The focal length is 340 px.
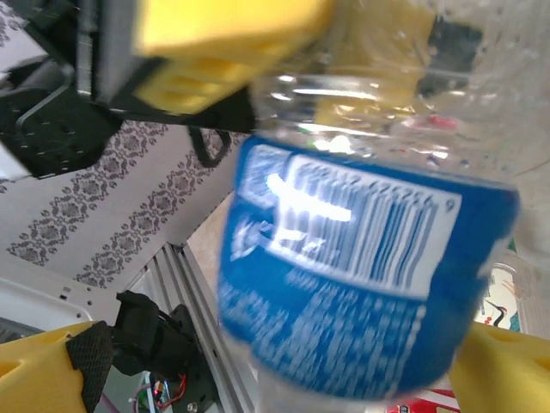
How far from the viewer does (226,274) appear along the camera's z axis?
2.91 inches

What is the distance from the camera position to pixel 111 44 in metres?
0.075

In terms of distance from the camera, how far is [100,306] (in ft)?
1.324

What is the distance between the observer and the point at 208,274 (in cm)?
60.7

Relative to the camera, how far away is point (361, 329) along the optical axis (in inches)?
2.37

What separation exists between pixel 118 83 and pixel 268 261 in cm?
5.4

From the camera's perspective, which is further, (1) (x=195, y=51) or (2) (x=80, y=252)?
(2) (x=80, y=252)

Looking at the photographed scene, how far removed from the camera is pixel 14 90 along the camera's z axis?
18.7 cm

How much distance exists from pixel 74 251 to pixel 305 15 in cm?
76.9

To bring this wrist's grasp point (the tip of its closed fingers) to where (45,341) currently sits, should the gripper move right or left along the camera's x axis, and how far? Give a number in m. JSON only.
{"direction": "left", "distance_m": 0.055}

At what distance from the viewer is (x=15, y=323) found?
362 millimetres

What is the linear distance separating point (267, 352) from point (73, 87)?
0.182 metres

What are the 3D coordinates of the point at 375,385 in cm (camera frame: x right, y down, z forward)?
(1.9, 3.3, 6.3)

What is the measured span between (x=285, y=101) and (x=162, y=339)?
0.470 metres

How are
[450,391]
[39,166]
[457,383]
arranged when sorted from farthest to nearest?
1. [450,391]
2. [39,166]
3. [457,383]

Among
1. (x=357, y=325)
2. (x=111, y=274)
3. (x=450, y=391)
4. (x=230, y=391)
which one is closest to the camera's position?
(x=357, y=325)

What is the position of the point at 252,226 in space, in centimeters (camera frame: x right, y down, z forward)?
(-0.5, 0.3, 6.9)

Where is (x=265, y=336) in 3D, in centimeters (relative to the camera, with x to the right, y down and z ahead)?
(-0.2, 2.5, 6.7)

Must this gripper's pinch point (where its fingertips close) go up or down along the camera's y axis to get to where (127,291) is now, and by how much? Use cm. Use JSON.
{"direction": "down", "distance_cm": 7.1}

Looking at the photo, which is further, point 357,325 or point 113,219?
point 113,219

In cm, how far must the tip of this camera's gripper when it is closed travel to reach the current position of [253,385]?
37.0

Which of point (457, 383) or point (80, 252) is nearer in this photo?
point (457, 383)

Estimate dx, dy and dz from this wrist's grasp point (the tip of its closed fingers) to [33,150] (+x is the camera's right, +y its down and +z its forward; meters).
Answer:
(-0.151, -0.073, 0.114)

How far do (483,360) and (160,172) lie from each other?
70.5 cm

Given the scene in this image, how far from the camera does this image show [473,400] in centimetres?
8.1

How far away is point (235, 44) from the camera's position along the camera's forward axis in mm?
62
